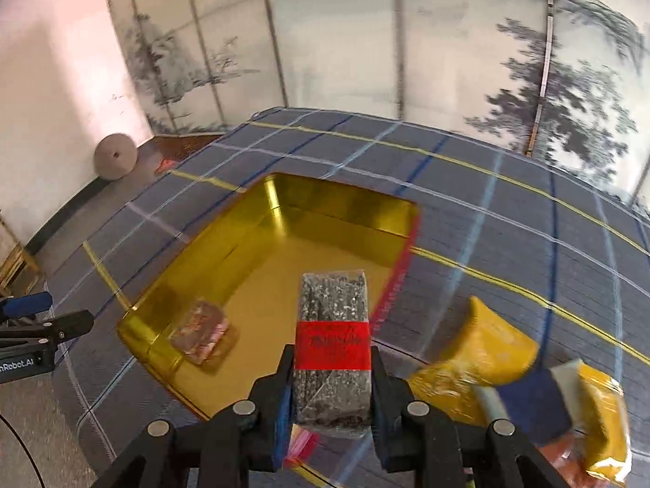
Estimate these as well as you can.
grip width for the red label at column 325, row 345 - 1.8 centimeters
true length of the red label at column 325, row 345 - 2.7 centimeters
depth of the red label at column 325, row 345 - 10.1 centimeters
